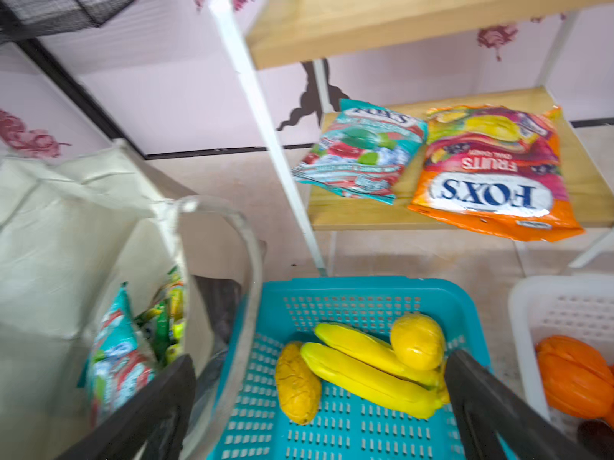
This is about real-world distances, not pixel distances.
The direct distance between pixel (522, 317) and pixel (470, 212) works out to one hundred seven millimetres.
The direct distance between pixel (73, 145) and pixel (497, 202) works out to eight hundred ninety-five millimetres.
The direct distance between pixel (144, 382) and pixel (131, 389) works out to fourteen millimetres.
